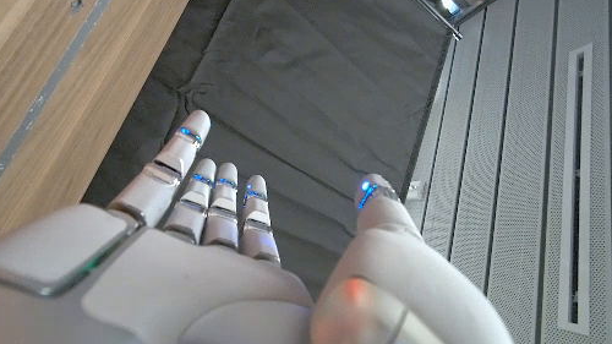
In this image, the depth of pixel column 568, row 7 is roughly 168 cm.
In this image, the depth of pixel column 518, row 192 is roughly 146 cm.
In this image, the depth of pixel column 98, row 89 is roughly 32 cm.
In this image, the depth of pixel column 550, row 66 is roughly 162 cm.
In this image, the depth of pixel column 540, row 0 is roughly 185 cm.
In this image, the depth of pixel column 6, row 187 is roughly 22 cm.
